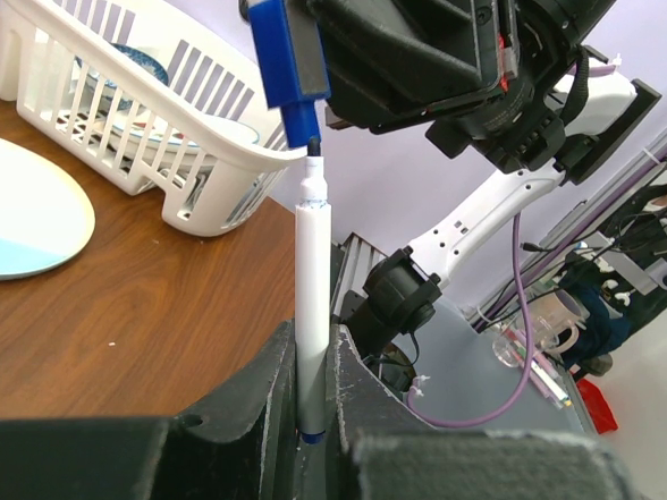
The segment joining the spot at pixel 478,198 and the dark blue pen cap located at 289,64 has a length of 45.8 cm.
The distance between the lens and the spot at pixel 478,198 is 52.1 cm.
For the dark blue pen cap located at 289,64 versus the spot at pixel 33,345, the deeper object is the spot at pixel 33,345.
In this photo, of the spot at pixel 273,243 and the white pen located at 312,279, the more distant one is the spot at pixel 273,243.
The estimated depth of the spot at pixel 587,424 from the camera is 81.0 cm.
